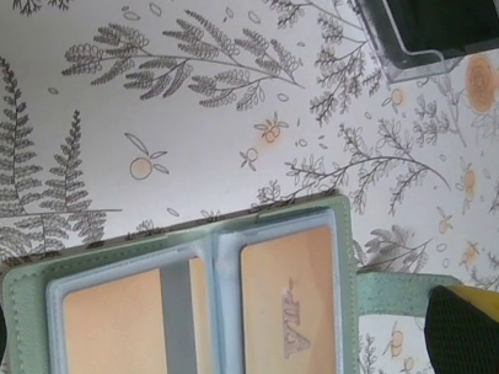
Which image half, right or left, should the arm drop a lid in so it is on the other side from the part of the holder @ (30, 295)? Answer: Right
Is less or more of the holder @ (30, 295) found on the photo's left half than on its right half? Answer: More
